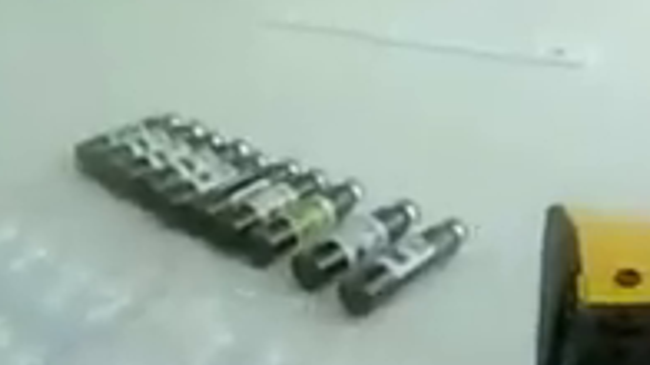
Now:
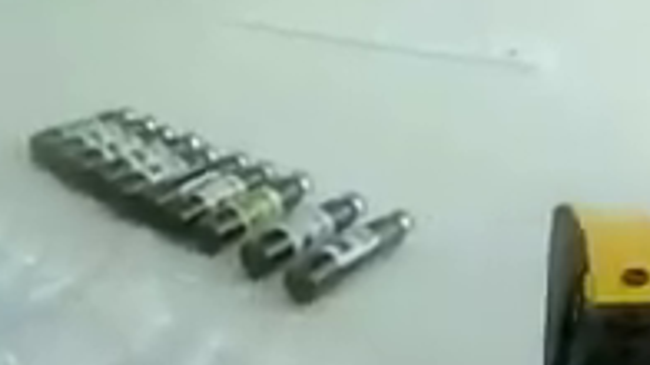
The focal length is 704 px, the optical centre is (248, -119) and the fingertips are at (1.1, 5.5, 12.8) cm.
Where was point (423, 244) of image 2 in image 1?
[478, 252]
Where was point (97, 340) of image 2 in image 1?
[154, 359]
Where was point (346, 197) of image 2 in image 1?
[399, 204]
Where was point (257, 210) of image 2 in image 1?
[309, 220]
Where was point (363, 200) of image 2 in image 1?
[416, 208]
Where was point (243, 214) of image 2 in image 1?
[295, 224]
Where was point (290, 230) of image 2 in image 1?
[343, 241]
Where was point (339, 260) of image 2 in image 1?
[395, 271]
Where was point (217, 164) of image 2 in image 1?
[267, 171]
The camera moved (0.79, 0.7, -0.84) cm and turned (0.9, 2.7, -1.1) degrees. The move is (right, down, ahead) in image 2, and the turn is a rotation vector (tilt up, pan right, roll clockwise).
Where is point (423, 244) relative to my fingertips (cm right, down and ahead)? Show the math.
In image 1: (478, 252)
Lens distortion: too large to triangulate
Estimated depth ≈ 28.5 cm
Right of the camera ≈ 8.0 cm
Down from the camera ≈ 16.6 cm
Offset = (right, down, depth) - fingertips = (8.0, 16.6, 28.5) - (1.1, 5.5, 12.8) = (6.9, 11.1, 15.7) cm
Between the fingers? no
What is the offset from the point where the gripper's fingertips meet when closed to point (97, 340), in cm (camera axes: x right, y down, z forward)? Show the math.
In image 1: (154, 359)
Lens distortion: too large to triangulate
Estimated depth ≈ 22.2 cm
Right of the camera ≈ -5.7 cm
Down from the camera ≈ 17.5 cm
Offset = (right, down, depth) - fingertips = (-5.7, 17.5, 22.2) - (1.1, 5.5, 12.8) = (-6.8, 12.0, 9.4) cm
Between the fingers? no
